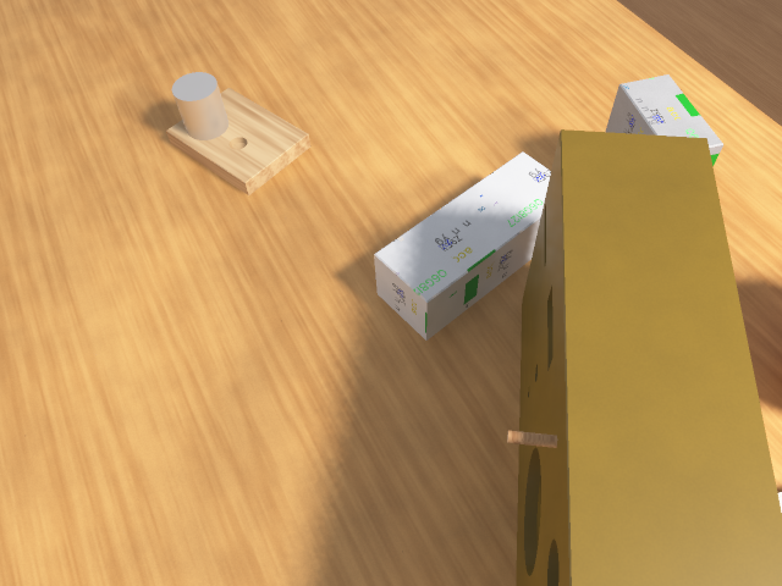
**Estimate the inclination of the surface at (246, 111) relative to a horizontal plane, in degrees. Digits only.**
0

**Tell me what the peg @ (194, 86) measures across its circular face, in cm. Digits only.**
3.2

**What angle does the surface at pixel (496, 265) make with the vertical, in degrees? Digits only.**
0

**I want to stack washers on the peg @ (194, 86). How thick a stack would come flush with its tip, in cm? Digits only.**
3.6

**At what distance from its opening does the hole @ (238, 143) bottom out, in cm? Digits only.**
0.5

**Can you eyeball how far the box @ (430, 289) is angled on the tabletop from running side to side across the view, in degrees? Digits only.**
41

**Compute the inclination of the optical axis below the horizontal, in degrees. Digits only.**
55

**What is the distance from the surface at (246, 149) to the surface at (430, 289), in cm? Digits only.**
19.7

